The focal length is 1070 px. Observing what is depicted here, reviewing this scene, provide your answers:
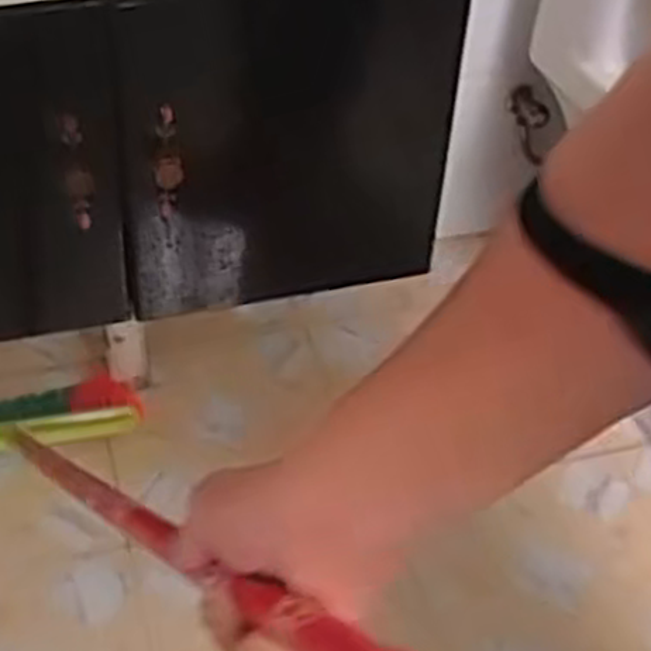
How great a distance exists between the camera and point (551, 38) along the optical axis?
1279mm

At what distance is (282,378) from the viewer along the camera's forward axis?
4.806ft

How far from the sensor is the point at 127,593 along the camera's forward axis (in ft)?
3.763

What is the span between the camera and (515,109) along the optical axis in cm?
149.1

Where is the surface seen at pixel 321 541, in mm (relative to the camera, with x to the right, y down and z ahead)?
(-2, 83, 421)

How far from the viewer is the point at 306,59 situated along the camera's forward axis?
4.707ft

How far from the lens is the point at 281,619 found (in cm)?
42.8

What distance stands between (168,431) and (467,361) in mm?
1023

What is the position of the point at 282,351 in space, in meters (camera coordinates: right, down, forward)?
(-0.060, 0.034, 1.460)

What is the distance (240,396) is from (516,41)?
23.49 inches

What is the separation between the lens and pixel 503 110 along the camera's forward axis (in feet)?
4.942

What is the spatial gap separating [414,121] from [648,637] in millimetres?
749

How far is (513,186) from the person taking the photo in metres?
1.594

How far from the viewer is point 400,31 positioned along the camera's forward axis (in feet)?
4.727

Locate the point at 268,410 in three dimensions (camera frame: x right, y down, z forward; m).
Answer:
(-0.078, 0.112, 1.436)
